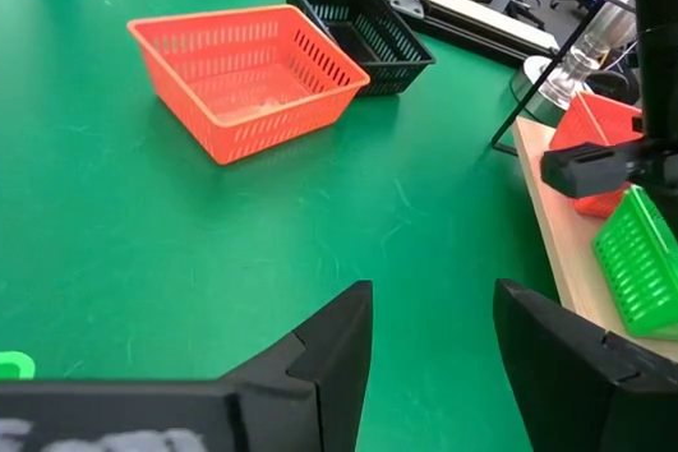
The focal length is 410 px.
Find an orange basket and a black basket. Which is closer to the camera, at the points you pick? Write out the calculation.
Orange basket: pixel (258, 82), depth ≈ 38.1 cm
Black basket: pixel (355, 17), depth ≈ 49.3 cm
Depths: 38.1 < 49.3
Answer: orange basket
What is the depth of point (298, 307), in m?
0.273
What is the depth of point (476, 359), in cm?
30.2
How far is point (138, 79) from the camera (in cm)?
33.2
